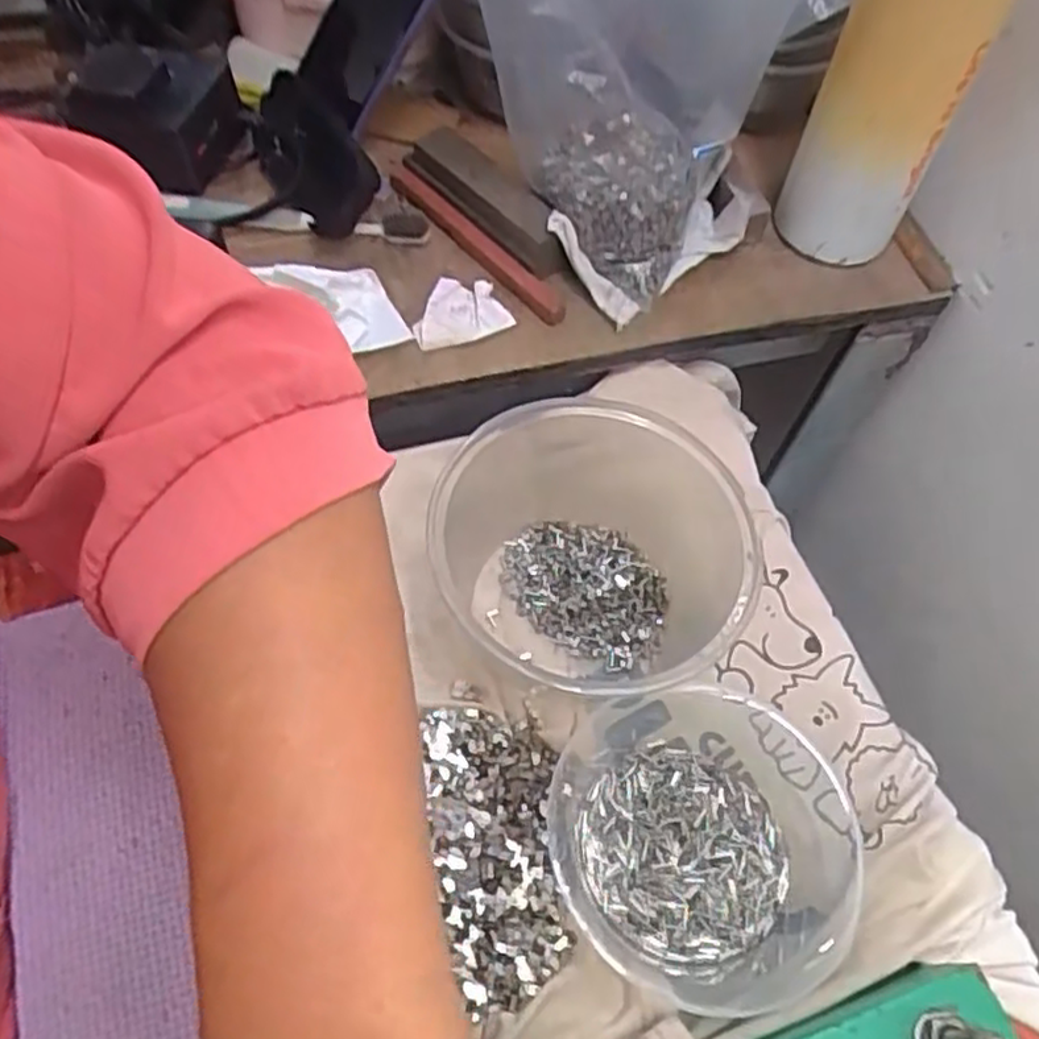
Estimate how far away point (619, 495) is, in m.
0.366
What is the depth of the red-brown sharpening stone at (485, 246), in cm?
48.7
